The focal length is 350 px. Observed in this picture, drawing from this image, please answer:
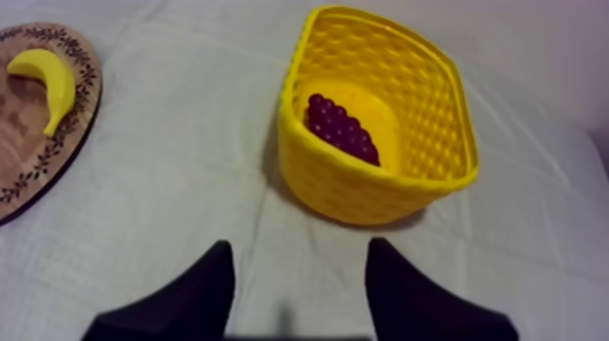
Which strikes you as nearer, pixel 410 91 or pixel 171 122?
pixel 171 122

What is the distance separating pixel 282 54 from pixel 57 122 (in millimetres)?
282

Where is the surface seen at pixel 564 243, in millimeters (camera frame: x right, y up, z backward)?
(372, -107, -420)

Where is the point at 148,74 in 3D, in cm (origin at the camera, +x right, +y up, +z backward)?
(-18.9, 11.1, -36.0)

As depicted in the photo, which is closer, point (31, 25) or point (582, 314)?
point (31, 25)

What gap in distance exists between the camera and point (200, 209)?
0.301 metres

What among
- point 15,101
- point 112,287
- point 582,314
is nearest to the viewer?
point 112,287

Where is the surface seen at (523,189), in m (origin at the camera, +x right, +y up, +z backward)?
(0.303, -0.026, -0.445)

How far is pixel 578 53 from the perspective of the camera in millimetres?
513

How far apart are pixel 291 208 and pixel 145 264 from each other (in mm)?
142

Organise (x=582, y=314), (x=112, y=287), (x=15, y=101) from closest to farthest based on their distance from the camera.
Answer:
(x=112, y=287) → (x=15, y=101) → (x=582, y=314)

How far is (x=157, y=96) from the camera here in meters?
0.348

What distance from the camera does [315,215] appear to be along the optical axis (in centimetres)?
33.1

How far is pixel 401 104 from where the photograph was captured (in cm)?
41.9

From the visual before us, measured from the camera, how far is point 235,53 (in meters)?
0.413

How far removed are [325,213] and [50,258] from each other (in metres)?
0.254

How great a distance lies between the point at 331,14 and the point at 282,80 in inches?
4.02

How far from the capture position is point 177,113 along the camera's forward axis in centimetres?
34.5

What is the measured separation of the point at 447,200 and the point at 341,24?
23.3 centimetres

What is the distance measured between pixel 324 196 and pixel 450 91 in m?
0.186

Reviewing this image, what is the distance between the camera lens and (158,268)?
0.262 metres

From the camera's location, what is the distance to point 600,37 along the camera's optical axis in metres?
0.472

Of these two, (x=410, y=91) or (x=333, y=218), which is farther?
(x=410, y=91)
